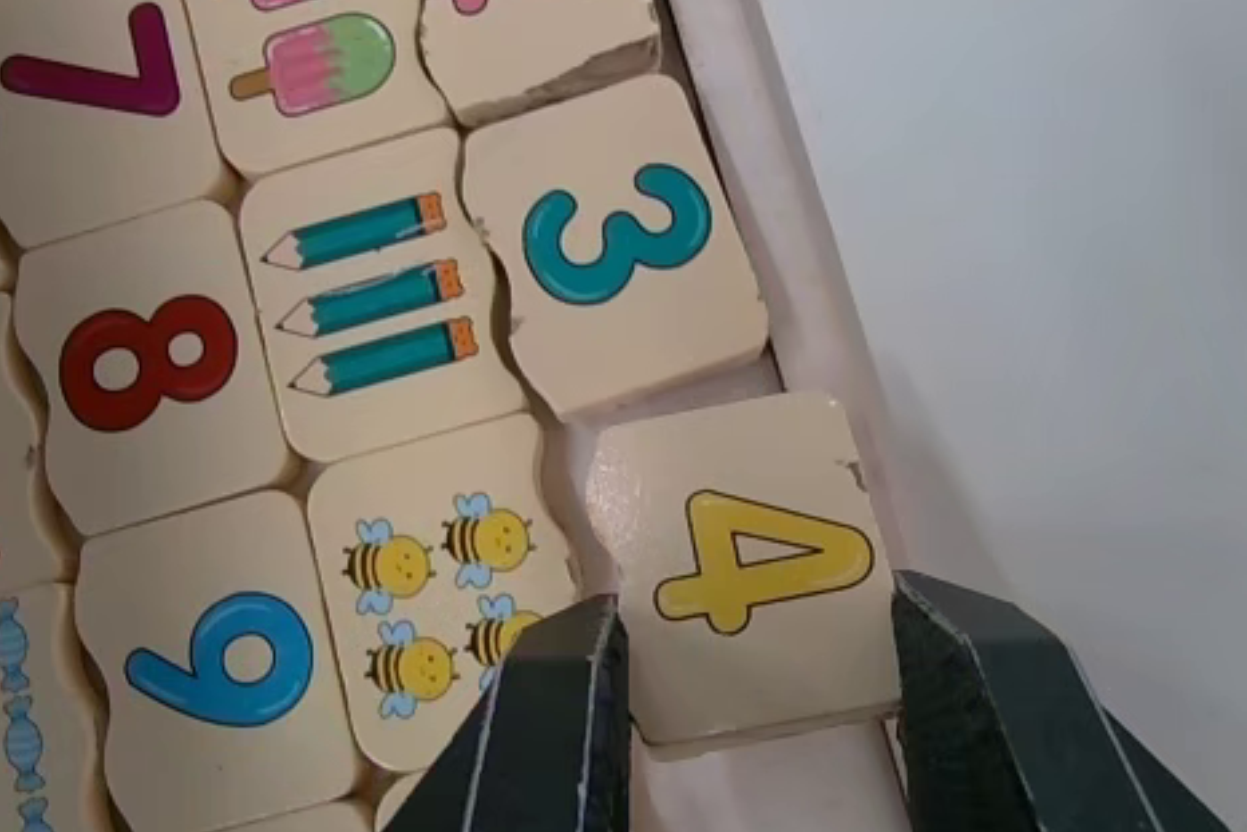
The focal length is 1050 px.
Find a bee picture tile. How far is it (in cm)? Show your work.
Location: (445, 557)
Edge pixels: (333, 626), (572, 566)
Apparent size = sqrt((572 - 333)**2 + (626 - 566)**2) = 246 px
Actual size ~ 2.7 cm
Depth = focal length * actual size / apparent size = 1050 * 2.7 / 246 = 11.5 cm
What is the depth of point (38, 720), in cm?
11.7
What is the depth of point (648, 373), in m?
0.116
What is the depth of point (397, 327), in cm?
11.9
